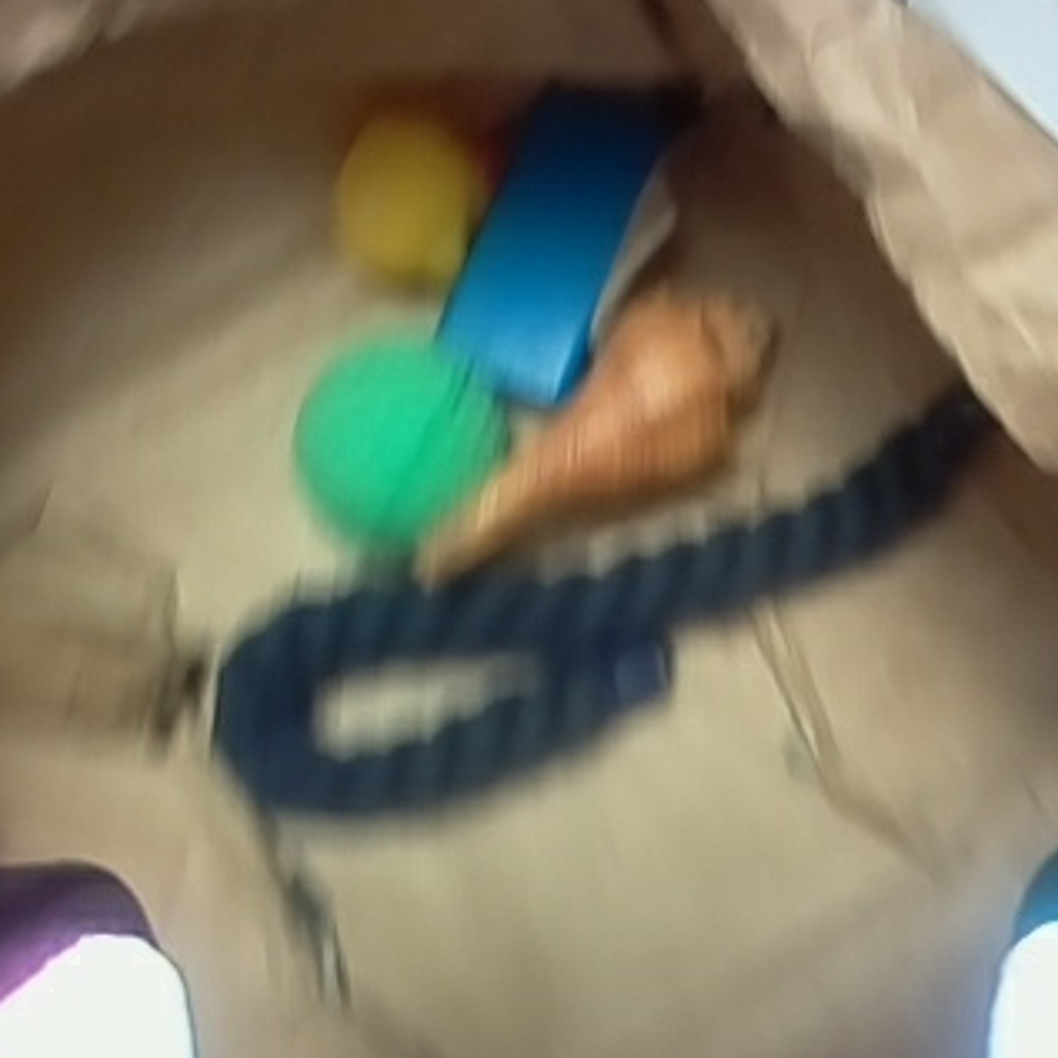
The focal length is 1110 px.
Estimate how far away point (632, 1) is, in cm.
17.0
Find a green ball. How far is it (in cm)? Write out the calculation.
Location: (402, 435)
Edges: (318, 512), (462, 368)
Apparent size = sqrt((462 - 318)^2 + (512 - 368)^2) = 204 px
True size: about 3.7 cm
Distance from the camera = focal length * true size / apparent size = 1110 * 3.7 / 204 = 20.1 cm
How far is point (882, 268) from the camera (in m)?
0.228
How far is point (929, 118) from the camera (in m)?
0.130
